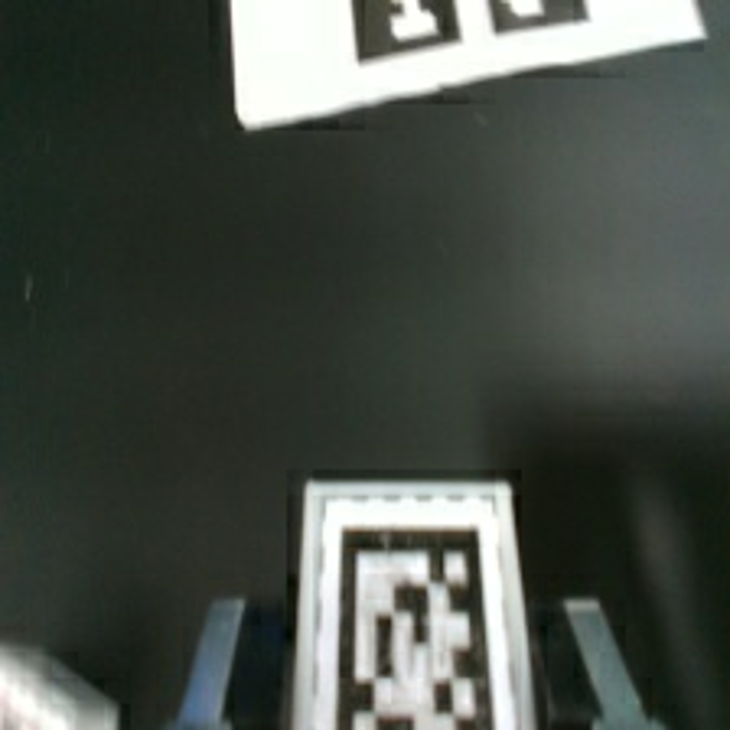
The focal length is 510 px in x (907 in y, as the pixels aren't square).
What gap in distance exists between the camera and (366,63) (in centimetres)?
22.3

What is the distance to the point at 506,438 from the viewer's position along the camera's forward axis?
0.629 feet

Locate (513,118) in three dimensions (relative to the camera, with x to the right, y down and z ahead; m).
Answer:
(0.061, -0.058, 0.220)

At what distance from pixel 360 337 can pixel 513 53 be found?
0.102m

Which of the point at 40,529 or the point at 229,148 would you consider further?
the point at 229,148

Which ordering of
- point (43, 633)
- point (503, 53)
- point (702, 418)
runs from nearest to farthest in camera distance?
point (43, 633) < point (702, 418) < point (503, 53)

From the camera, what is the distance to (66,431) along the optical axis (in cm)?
18.3

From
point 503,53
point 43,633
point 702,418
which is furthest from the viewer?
point 503,53

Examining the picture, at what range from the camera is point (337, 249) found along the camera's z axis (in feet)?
0.667

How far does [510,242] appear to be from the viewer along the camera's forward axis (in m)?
0.208

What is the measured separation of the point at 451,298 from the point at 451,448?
3.4 centimetres

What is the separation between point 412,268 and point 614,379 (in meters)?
0.081

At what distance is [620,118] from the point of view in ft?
0.733

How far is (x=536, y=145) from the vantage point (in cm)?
21.8

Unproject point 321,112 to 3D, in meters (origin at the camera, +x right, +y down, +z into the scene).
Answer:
(-0.021, -0.058, 0.216)

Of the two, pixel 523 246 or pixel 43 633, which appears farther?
pixel 523 246

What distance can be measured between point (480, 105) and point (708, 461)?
11.8 cm

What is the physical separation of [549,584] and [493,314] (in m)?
0.060

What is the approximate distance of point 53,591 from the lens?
17.3cm

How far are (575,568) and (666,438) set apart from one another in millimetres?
48

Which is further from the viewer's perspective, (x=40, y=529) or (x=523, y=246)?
(x=523, y=246)

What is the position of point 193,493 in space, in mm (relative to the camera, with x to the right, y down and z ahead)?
(-62, 27, 181)

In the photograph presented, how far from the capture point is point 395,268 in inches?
7.98
